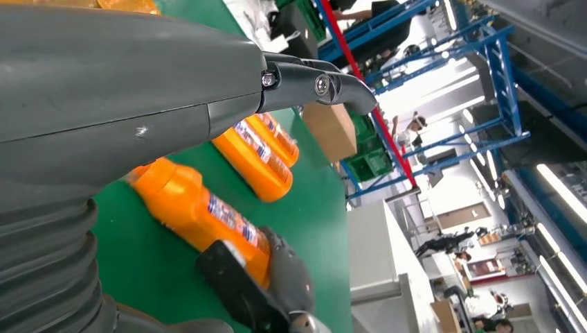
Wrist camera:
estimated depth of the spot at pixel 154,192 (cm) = 35.2
